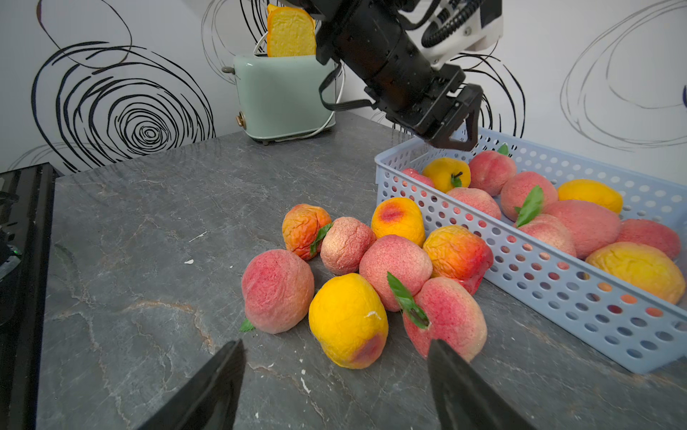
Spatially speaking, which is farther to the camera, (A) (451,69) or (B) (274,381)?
(A) (451,69)

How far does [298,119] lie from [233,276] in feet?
1.297

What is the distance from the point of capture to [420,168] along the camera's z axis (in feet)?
1.469

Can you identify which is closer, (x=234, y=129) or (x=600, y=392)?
(x=600, y=392)

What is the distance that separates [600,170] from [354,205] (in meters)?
0.365

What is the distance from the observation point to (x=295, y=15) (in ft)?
1.591

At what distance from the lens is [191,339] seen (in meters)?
0.237

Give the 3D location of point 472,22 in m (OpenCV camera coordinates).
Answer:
(0.138, -0.180, 0.242)

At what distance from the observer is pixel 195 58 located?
577 millimetres

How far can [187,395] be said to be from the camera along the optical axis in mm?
65

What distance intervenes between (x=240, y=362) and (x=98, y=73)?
671mm

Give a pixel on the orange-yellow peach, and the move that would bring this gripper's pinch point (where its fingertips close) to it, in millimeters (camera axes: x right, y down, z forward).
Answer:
(347, 320), offset (8, 26, 92)

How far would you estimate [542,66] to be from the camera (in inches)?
17.55

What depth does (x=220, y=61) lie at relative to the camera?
0.613 metres

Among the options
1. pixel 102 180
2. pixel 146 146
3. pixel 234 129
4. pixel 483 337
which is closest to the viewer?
pixel 483 337

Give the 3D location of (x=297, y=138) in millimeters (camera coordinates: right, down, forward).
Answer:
(-97, -176, 600)

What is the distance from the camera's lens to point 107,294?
0.272m

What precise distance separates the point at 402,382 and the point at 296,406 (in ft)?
0.306
